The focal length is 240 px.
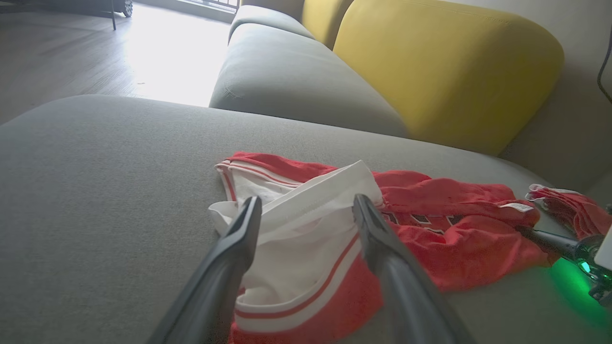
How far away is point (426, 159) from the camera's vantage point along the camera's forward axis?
16.34 inches

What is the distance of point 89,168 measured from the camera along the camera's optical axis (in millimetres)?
223

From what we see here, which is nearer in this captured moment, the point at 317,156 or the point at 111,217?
the point at 111,217

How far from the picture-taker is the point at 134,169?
0.767 ft

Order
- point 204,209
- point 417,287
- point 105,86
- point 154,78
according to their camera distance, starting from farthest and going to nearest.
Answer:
point 154,78 → point 105,86 → point 204,209 → point 417,287

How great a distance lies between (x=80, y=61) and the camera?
1172mm

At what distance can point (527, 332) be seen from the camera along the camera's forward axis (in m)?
0.204

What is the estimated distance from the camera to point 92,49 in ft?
4.286

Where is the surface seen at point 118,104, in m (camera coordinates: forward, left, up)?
(0.333, 0.272, 0.088)

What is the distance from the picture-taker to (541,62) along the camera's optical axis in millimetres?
562

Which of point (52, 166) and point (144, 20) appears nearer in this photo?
point (52, 166)

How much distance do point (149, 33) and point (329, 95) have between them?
190.8 centimetres

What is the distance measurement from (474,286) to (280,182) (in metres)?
0.216

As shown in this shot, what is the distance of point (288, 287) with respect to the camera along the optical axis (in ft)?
0.501

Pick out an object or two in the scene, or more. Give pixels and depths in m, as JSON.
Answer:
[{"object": "yellow back cushion", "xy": [444, 71], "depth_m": 0.642}]

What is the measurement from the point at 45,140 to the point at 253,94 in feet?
1.286

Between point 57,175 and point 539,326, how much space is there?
1.599ft

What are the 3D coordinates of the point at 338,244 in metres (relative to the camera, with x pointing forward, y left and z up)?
(0.183, -0.026, -0.063)
